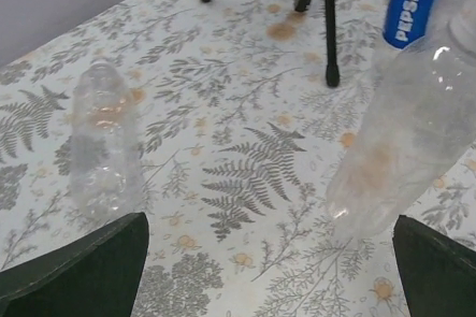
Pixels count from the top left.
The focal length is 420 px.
How far must you still advance to be level with the blue-and-white label seen at x=410, y=1? In millimetres, please. A rough figure will do. Spell it out.
three hundred twenty-two millimetres
Is the bottle seen at x=105, y=149 beyond where the jaws end up after a 600 millimetres advance along their pointing direction? Write 1 for yes and 0 for no.
0
If you want to line up with the blue-and-white label seen at x=410, y=1, is it a left or a right move?
right
what's the side-to-side gap from the fingers to the bottle seen at x=105, y=149
In millimetres, please. A rough figure will do. Spell it out.
left: one hundred ninety-one millimetres
